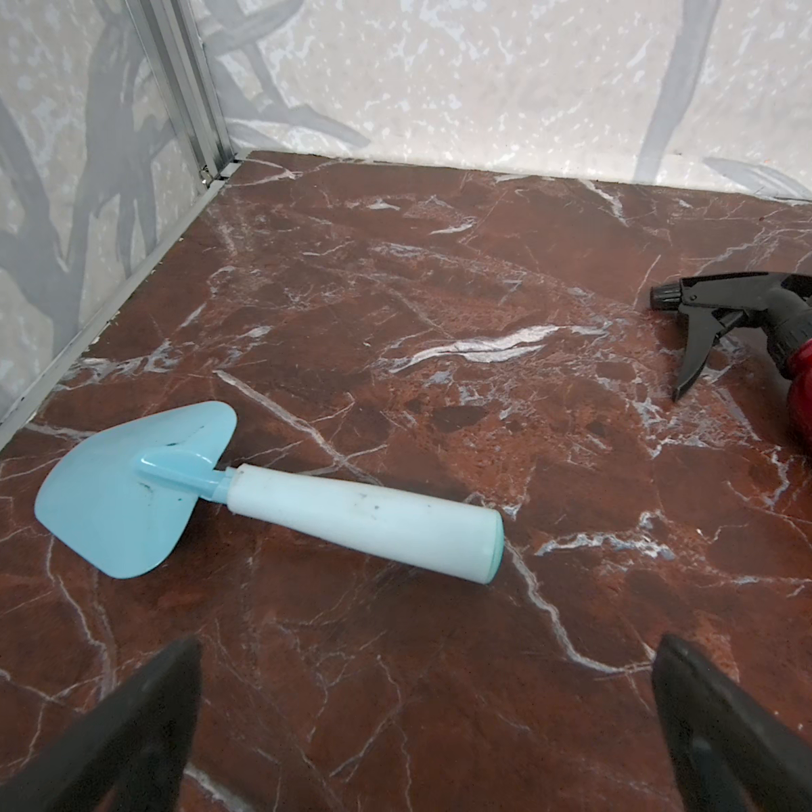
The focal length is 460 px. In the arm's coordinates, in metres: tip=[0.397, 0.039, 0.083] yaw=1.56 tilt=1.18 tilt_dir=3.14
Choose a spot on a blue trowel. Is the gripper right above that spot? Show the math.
Blue trowel: at (271, 503)
Spot straight below the gripper: (425, 727)
Offset right in the picture ≈ -0.056 m
Offset up in the picture ≈ 0.061 m
Picture right, in the arm's axes = (cos(yaw), sin(yaw)) = (cos(1.56), sin(1.56)) = (0.011, 1.000)
Picture up, in the arm's axes = (-sin(yaw), cos(yaw)) = (-1.000, 0.011)
Move = offset right × picture right + offset up × picture up = -0.056 × (0.011, 1.000) + 0.061 × (-1.000, 0.011) = (-0.062, -0.055) m
Target = tip + move = (0.397, 0.039) + (-0.062, -0.055) = (0.335, -0.016) m
Length of the move = √((-0.062)² + (-0.055)²) = 0.083 m
Lined up (within 0.02 m)? 0.083 ≥ 0.02, so no
